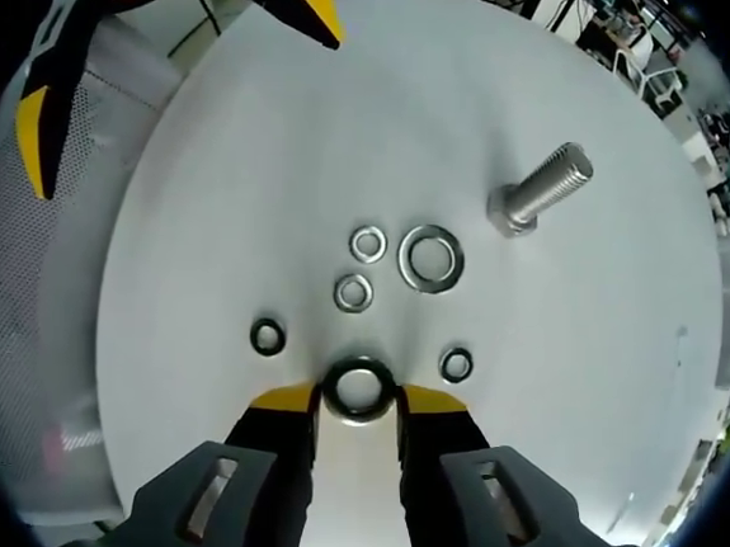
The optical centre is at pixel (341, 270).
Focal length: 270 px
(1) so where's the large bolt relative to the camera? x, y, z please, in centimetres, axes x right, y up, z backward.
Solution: (8.6, 3.2, -11.4)
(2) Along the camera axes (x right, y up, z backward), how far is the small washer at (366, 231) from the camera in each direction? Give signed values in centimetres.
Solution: (1.0, 1.9, -13.3)
